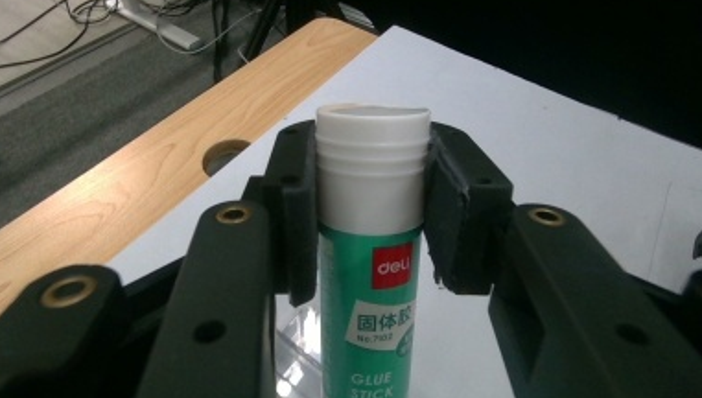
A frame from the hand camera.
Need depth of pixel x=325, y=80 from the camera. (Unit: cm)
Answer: 41.6
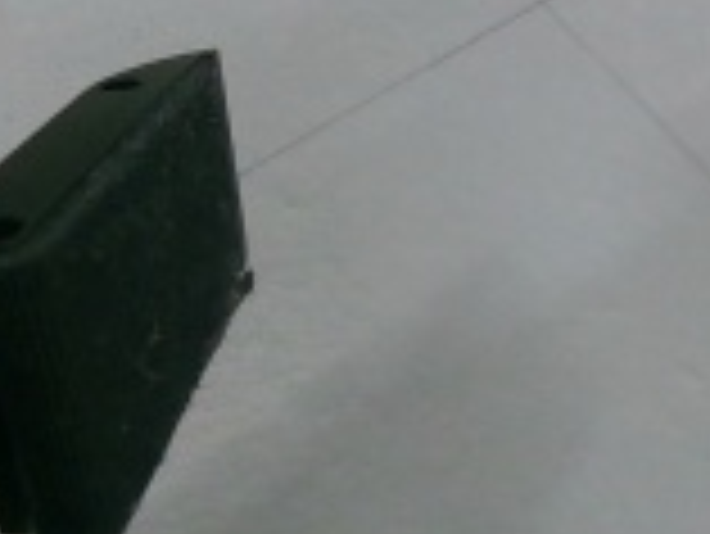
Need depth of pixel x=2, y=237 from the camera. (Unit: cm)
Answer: 7.8
